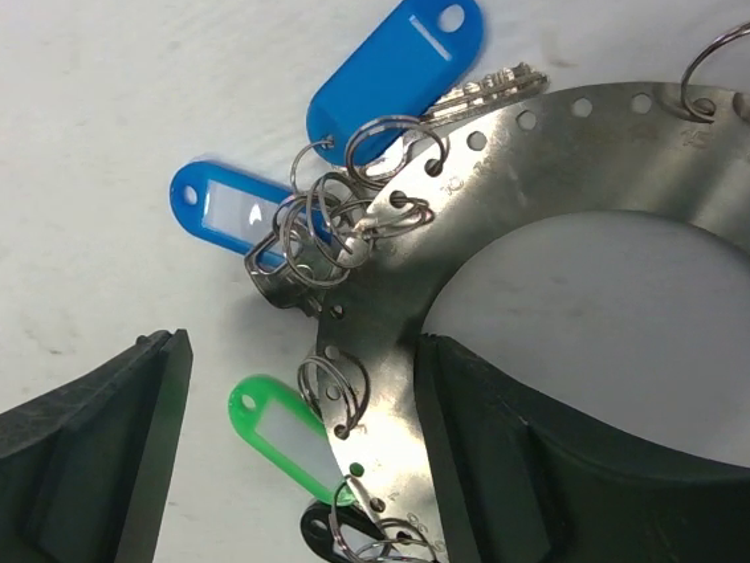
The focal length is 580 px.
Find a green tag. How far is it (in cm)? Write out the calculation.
Pixel: (276, 423)
Opposite edges: (234, 388), (340, 472)
Size in pixels = sqrt((340 - 234)**2 + (472 - 388)**2) = 135 px
Actual size ~ 4.0 cm
Distance from the camera = focal length * actual size / size in pixels = 580 * 4.0 / 135 = 17.2 cm
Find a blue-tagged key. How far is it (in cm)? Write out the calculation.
Pixel: (420, 49)
Opposite edges: (363, 44), (427, 107)
Size in pixels = sqrt((427 - 363)**2 + (107 - 44)**2) = 90 px
Actual size ~ 2.1 cm
Distance from the camera = focal length * actual size / size in pixels = 580 * 2.1 / 90 = 13.5 cm
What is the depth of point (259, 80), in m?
0.148
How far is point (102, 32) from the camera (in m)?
0.161
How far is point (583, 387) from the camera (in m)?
0.138
